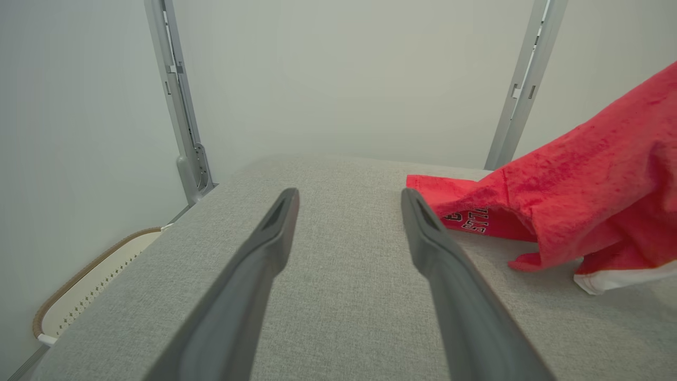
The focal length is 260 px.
What's the front-to-back distance from the surface at (283, 368) to the surface at (389, 151), relative to the camera? 62.1 cm.
Is the surface at (331, 198) less than 20 cm away from where the picture was taken? Write 1 for yes and 0 for no. 0
Report the depth value at the surface at (124, 282). 26.6 cm.
In this image, which is closer: the surface at (395, 288) or the surface at (424, 37)? The surface at (395, 288).
